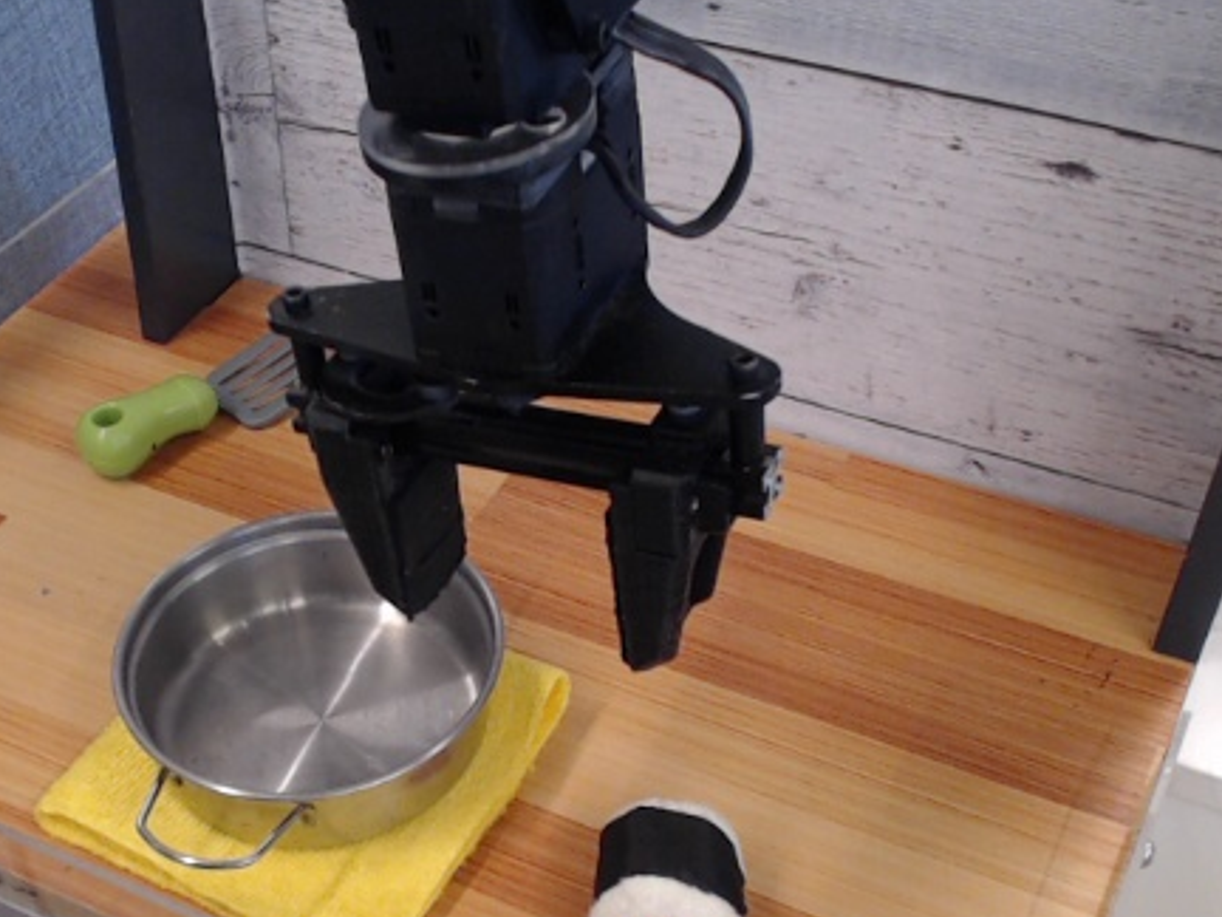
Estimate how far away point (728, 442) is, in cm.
30.4
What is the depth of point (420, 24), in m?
0.266
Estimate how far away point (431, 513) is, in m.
0.357
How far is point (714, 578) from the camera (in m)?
0.343
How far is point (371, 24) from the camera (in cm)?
27.1
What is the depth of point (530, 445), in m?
0.323
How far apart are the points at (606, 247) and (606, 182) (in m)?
0.012
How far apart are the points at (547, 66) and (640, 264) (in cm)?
5.9
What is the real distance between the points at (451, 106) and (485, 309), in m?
0.037
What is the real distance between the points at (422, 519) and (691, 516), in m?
0.069
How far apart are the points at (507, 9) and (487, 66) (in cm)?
0.9
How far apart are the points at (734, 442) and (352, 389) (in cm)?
7.7
